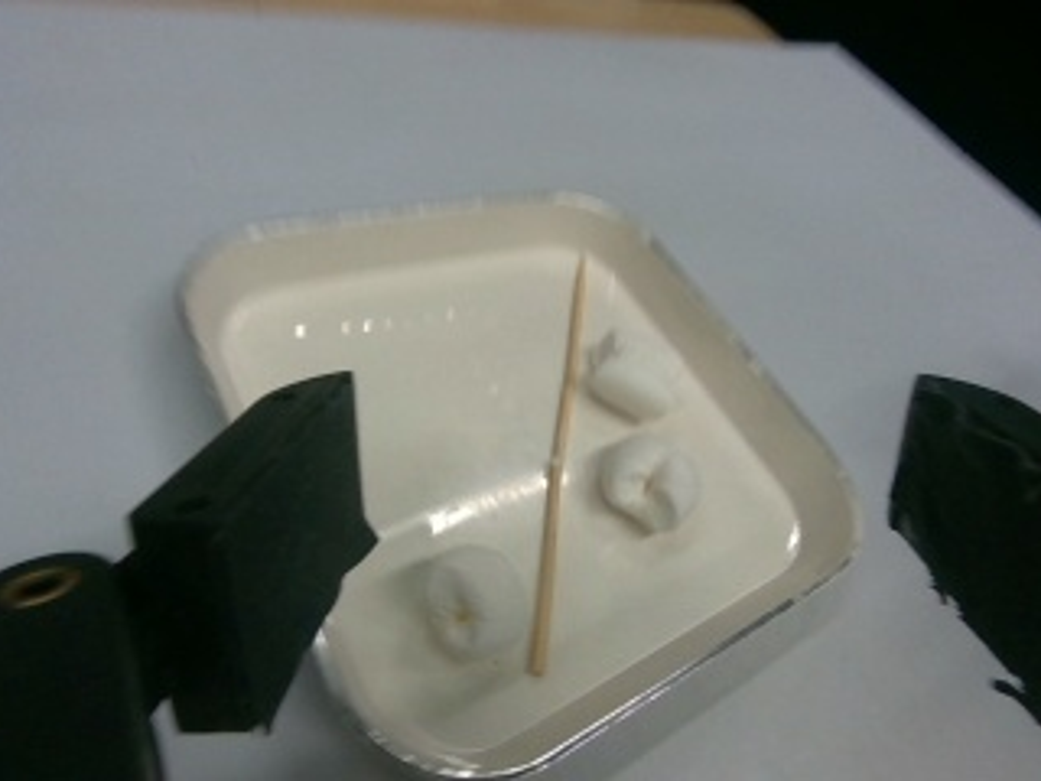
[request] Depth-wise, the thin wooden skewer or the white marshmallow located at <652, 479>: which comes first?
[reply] The white marshmallow.
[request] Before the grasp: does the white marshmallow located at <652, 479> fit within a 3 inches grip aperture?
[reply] Yes.
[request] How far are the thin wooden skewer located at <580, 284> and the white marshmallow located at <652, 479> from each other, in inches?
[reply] 3.2 inches.
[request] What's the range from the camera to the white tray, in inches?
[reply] 8.5 inches.
